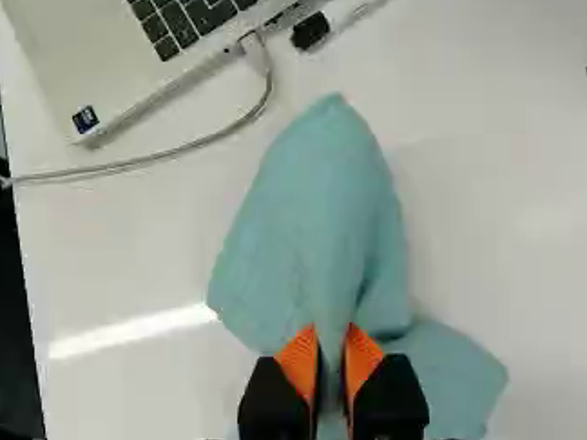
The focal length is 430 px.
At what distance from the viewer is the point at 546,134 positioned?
0.945 feet

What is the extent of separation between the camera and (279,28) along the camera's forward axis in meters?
0.351

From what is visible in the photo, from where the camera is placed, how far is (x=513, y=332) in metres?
0.259

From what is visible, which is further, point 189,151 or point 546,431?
point 189,151

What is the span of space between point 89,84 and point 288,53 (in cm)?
15.6

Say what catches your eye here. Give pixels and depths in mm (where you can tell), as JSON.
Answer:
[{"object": "towel", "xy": [321, 212]}, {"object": "tabletop", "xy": [526, 232], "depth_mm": 273}]

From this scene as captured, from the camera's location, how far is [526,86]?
30.0cm

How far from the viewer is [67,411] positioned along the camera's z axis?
301 millimetres

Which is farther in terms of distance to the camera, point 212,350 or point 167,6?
point 167,6

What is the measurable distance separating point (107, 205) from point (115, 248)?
3.5 centimetres

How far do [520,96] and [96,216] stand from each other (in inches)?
12.52

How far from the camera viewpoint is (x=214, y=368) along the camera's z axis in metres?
0.290

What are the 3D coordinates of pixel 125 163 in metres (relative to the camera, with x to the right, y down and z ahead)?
(-0.125, -0.041, 0.342)

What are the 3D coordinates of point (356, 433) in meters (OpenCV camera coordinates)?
(0.019, 0.064, 0.122)

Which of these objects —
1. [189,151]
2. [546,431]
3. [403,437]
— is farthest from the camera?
[189,151]

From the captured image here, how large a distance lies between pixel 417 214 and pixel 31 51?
0.334 metres

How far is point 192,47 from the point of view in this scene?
0.348 m

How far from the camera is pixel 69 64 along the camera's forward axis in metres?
0.368
